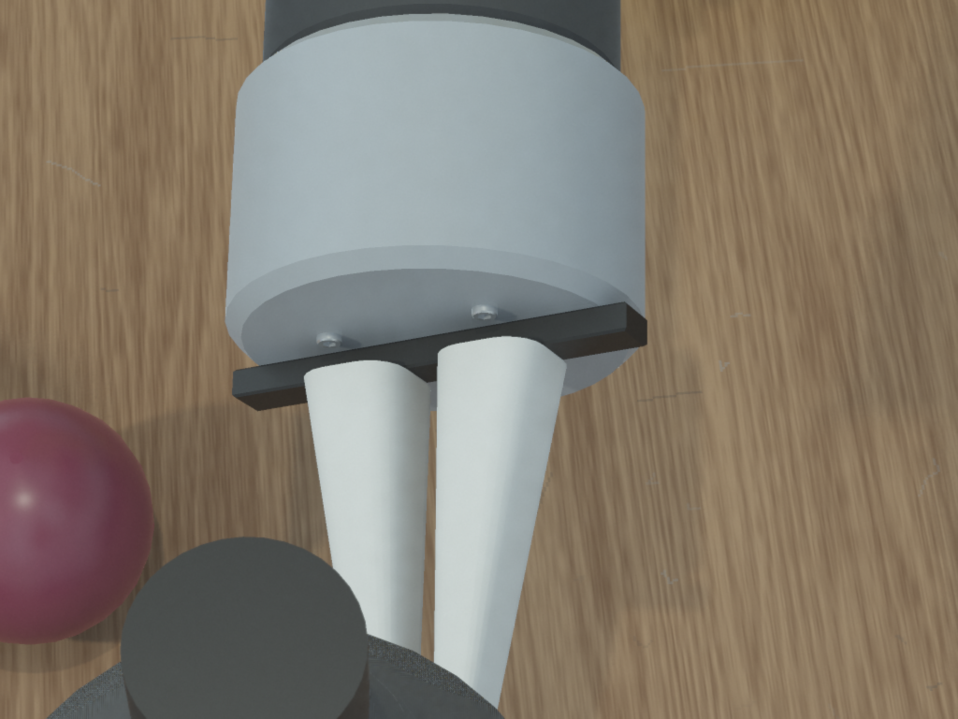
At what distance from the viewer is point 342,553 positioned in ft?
1.896

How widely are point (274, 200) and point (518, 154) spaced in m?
0.048

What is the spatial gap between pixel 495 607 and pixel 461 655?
0.011 meters

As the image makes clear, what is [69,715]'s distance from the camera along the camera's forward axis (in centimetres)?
42.9

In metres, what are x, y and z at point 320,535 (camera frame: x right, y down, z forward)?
(-0.038, 0.042, 0.731)

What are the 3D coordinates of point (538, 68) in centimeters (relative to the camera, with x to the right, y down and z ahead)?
(1.1, -5.5, 57.6)

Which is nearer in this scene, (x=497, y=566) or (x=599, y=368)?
(x=497, y=566)

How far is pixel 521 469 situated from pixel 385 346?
0.041 meters

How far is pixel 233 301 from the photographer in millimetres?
584

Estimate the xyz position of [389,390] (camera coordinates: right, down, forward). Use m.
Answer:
(-0.017, 0.006, 0.586)

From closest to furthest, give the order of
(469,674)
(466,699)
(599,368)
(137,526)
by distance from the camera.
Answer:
(466,699)
(469,674)
(599,368)
(137,526)

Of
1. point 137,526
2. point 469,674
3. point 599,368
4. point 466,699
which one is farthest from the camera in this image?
point 137,526

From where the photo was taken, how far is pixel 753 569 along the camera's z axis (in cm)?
72.8

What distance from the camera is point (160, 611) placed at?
1.214 ft

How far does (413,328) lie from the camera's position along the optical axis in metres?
0.587

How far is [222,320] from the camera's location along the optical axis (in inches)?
30.06

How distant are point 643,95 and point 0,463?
21.8 centimetres

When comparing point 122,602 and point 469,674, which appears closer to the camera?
point 469,674

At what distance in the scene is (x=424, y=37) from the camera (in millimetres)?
573

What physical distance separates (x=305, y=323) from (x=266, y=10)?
7.0cm

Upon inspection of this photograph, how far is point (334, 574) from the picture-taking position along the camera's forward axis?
1.225 ft

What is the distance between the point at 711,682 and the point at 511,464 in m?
0.160

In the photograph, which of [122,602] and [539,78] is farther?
[122,602]
